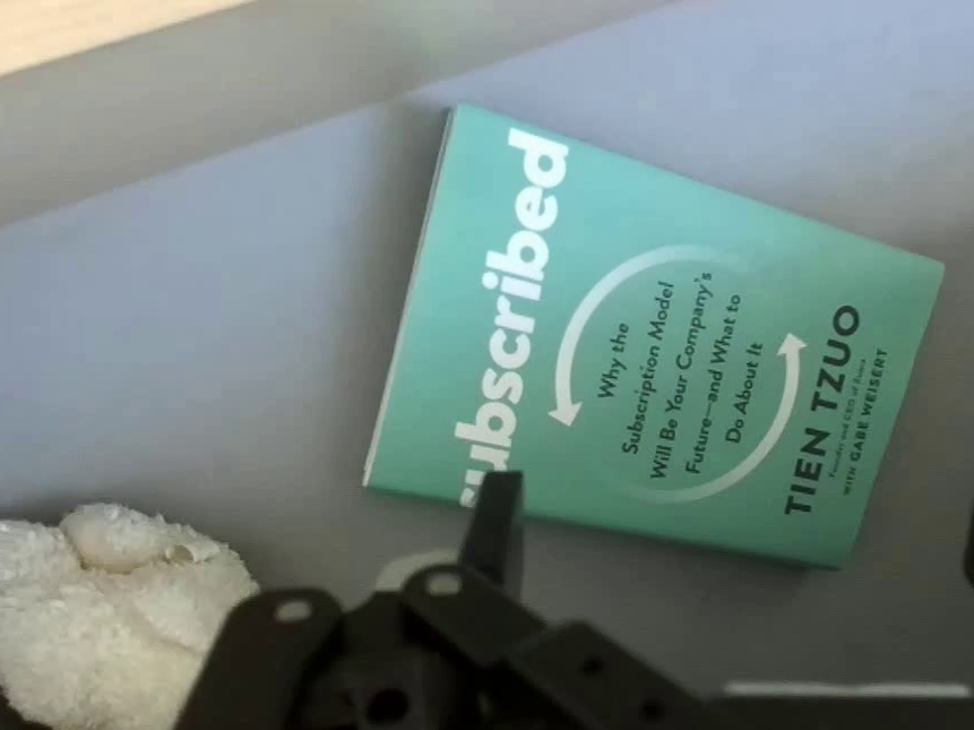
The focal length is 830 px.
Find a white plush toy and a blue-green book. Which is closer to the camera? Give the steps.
White plush toy: at (110, 634), depth ≈ 28.2 cm
Blue-green book: at (652, 341), depth ≈ 36.5 cm
Depths: 28.2 < 36.5
Closer to the camera: white plush toy
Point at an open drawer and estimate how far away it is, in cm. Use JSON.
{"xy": [200, 341], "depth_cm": 33.2}
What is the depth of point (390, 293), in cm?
34.9
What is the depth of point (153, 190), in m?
0.316
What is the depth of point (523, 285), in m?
0.344
